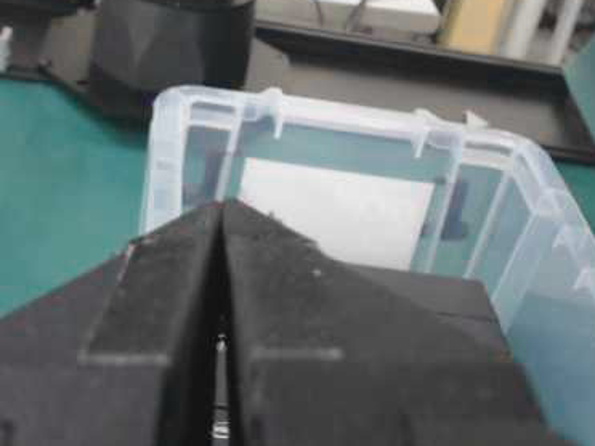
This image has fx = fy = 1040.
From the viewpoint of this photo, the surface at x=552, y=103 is 91 cm away.
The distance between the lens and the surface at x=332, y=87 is 89 cm.
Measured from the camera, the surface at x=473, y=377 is 9 cm away.
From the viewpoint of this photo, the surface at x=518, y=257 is 52 cm away.
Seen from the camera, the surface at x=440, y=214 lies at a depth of 53 cm.
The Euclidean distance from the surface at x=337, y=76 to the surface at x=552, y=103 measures 19 cm.
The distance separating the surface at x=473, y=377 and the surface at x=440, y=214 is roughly 45 cm.
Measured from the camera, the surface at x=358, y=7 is 114 cm away.
